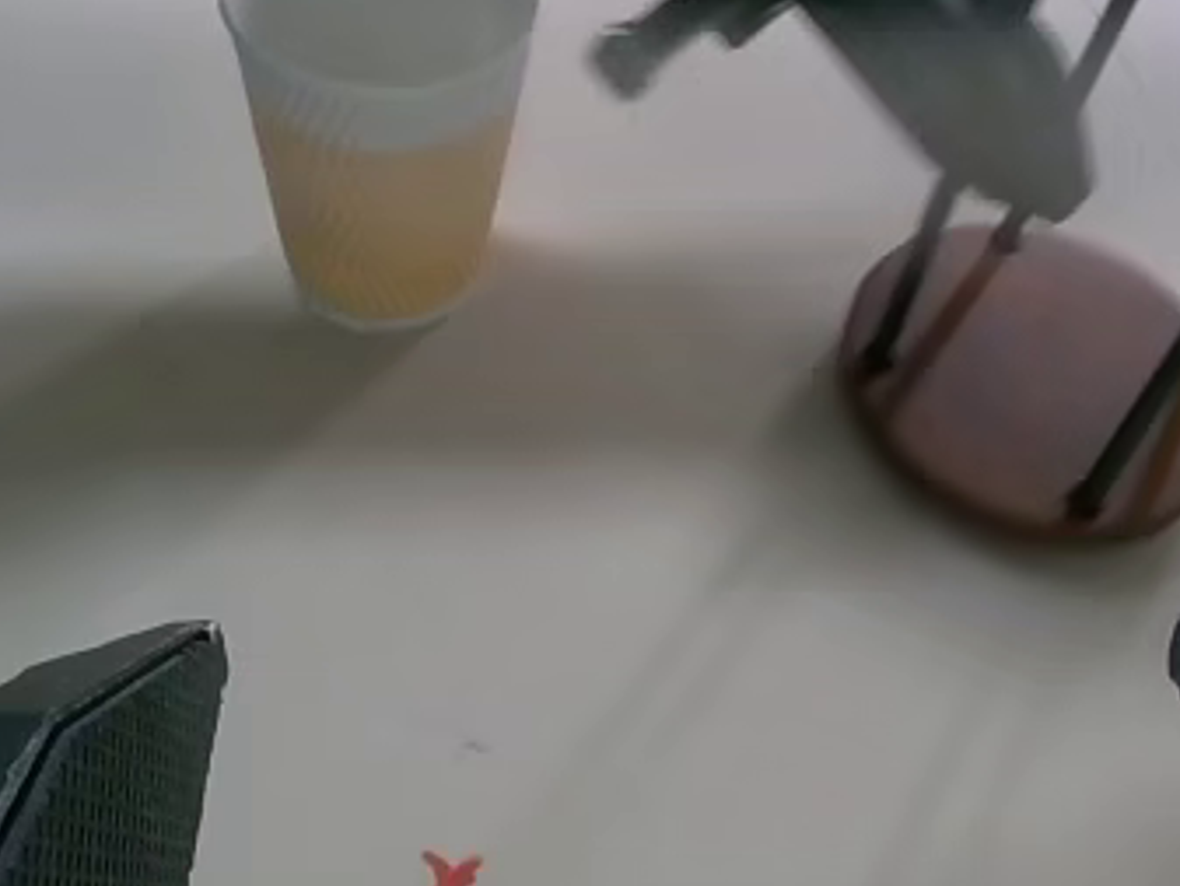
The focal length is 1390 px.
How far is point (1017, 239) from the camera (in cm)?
40.0
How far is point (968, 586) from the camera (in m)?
0.344
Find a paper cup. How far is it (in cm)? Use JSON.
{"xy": [383, 19], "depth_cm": 33.6}
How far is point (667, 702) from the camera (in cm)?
31.7
